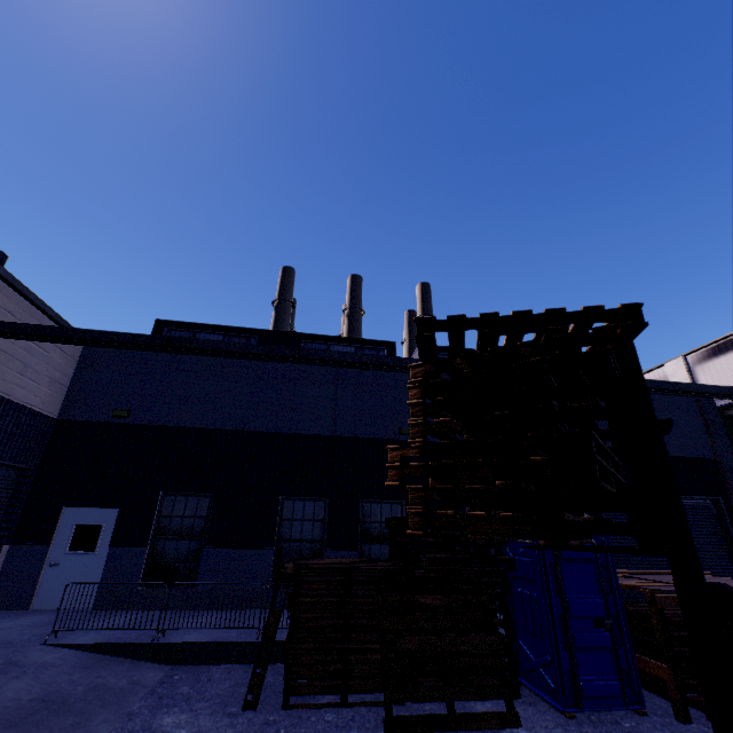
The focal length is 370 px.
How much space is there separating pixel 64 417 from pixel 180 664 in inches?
325

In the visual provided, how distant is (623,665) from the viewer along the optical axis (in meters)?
6.05

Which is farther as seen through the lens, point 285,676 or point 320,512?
point 320,512

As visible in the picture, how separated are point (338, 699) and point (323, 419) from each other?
758cm

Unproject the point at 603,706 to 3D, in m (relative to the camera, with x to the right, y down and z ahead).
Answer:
(3.72, 5.35, 5.77)

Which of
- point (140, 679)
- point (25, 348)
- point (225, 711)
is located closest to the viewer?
point (225, 711)

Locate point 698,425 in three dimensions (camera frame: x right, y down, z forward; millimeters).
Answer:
(13429, 2389, 14844)

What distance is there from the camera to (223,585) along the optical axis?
10.3 m

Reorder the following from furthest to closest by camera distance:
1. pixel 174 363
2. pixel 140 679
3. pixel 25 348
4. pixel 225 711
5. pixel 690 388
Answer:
pixel 174 363
pixel 25 348
pixel 690 388
pixel 140 679
pixel 225 711

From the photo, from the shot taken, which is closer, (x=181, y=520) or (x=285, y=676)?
(x=285, y=676)

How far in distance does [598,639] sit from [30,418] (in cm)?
1425

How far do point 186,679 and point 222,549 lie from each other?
420 cm

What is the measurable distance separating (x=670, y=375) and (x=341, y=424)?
52.3 feet

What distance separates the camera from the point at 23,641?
23.2ft

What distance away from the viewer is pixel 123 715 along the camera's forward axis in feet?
17.4

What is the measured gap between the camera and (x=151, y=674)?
6.69 meters

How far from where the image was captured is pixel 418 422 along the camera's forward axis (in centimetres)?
379

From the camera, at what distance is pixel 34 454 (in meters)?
10.5

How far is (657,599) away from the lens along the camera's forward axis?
611 cm

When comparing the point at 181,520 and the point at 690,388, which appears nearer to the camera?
the point at 690,388

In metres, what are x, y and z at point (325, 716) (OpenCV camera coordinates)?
(-0.60, 5.19, 5.44)

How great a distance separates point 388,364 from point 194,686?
21.4 feet

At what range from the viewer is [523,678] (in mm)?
6777
